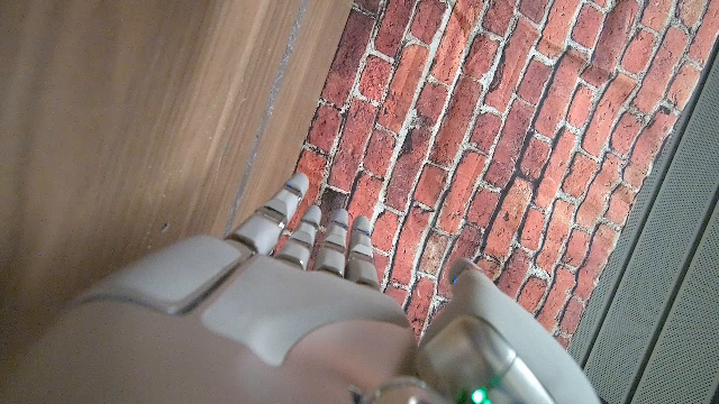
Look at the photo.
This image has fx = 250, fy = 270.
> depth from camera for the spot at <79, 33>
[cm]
9 cm.
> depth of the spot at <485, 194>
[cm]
It's 60 cm away.
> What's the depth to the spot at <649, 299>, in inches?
Roughly 42 in from the viewpoint.
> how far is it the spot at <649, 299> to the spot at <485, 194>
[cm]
It's about 112 cm.
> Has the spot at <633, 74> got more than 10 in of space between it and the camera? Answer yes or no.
yes
